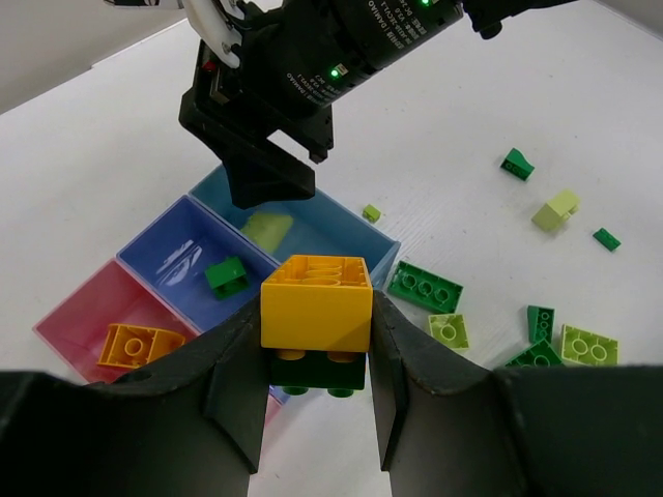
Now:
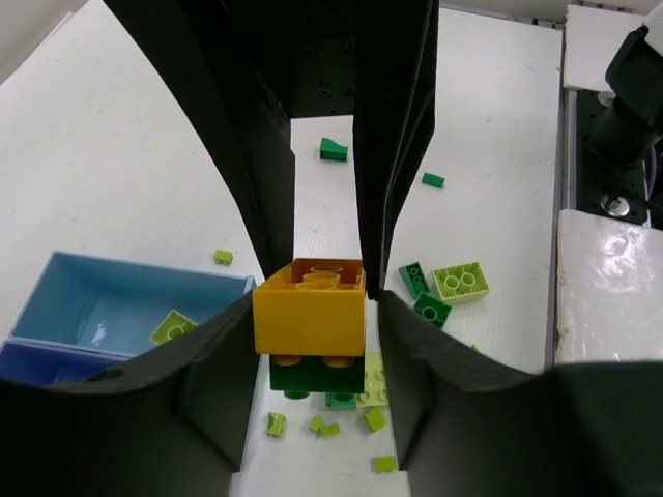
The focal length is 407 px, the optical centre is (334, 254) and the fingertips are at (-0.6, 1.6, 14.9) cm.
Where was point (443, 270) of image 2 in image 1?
[576, 331]
